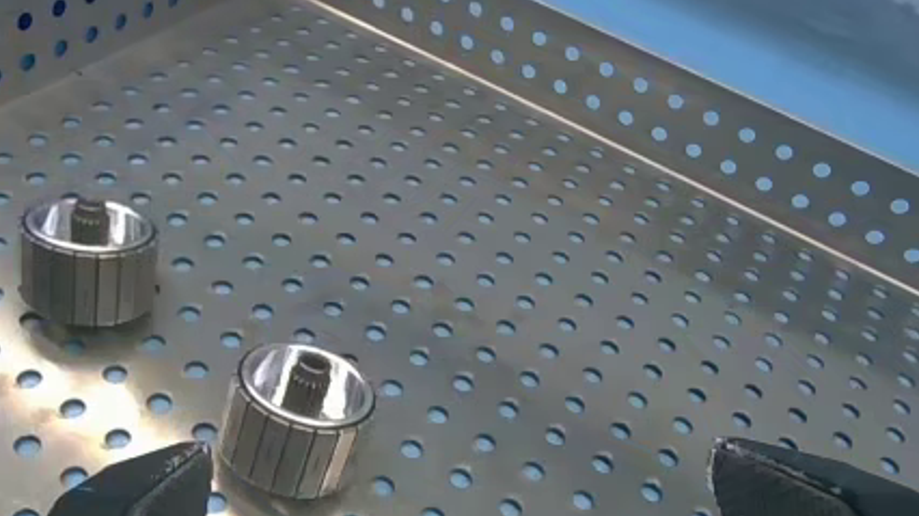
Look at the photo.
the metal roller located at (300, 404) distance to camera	22 centimetres
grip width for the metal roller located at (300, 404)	3 centimetres
